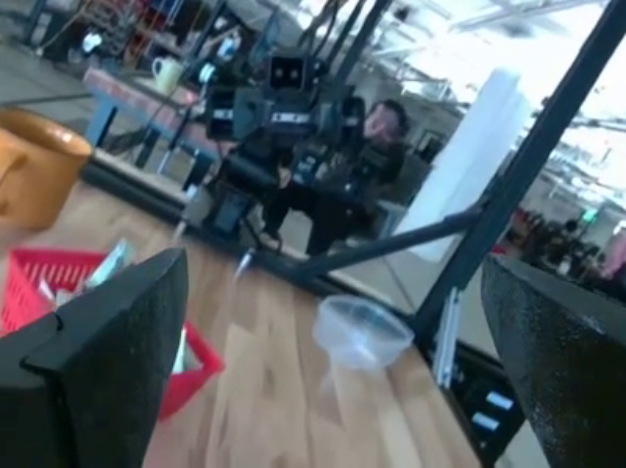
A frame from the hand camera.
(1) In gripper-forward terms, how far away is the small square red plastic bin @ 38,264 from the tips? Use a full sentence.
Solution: In the pointing direction, the distance still to close between the jaws and the small square red plastic bin @ 38,264 is 250 millimeters.
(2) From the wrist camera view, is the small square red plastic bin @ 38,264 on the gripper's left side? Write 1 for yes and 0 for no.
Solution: 1
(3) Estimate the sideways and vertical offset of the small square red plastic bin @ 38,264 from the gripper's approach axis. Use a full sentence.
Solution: The in-plane displacement from the gripper axis to the small square red plastic bin @ 38,264 amounts to 212 millimeters to the left and 130 millimeters down.
